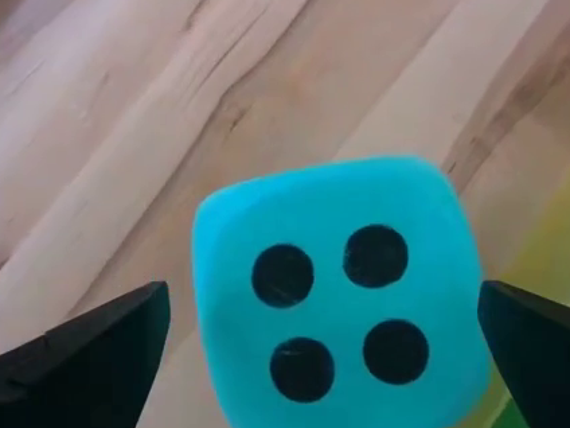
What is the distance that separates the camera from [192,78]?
203 mm

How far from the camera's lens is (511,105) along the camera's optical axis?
7.68 inches

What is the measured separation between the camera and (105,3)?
0.207m

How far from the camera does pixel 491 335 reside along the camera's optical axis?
0.101m

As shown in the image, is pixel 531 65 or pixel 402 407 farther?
pixel 531 65

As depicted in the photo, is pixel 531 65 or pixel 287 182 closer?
pixel 287 182

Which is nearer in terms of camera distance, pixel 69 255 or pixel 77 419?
pixel 77 419

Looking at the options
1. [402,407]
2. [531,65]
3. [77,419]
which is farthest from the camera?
[531,65]

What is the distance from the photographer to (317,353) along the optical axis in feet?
0.377

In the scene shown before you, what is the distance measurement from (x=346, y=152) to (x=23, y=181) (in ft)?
0.497

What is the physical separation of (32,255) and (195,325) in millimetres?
83

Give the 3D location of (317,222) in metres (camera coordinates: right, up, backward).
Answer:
(0.009, -0.002, -0.117)

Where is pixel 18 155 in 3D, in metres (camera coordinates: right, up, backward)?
(-0.126, 0.028, -0.205)

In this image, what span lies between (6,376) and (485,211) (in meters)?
0.187

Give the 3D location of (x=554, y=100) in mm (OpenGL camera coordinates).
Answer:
(121, 51, -194)

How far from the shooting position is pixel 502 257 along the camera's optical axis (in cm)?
19.2

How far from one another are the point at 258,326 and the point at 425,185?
5.8 cm

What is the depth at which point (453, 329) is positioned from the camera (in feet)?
0.374

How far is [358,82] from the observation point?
19.9cm

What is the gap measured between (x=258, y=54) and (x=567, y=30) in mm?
141

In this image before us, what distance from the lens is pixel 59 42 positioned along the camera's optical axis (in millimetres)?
207

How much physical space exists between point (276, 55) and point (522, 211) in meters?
0.132

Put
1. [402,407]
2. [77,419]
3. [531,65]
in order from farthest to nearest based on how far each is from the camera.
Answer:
[531,65] > [402,407] > [77,419]
